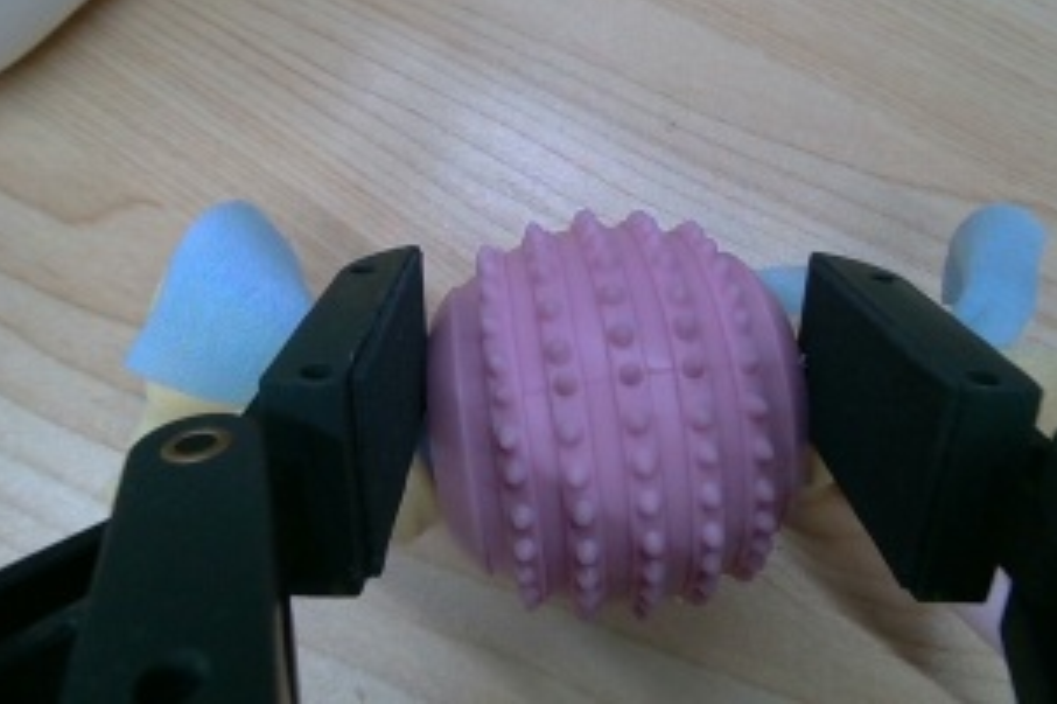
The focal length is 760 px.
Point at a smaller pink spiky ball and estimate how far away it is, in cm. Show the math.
Location: (617, 390)
Edge pixels: (428, 403), (802, 423)
Span in pixels = sqrt((802 - 428)^2 + (423 - 403)^2) = 375 px
True span: about 4.5 cm
Depth = focal length * true span / span in pixels = 760 * 4.5 / 375 = 9.1 cm
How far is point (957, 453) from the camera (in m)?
0.070
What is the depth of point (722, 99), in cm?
16.3
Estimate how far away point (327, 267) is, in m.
0.151
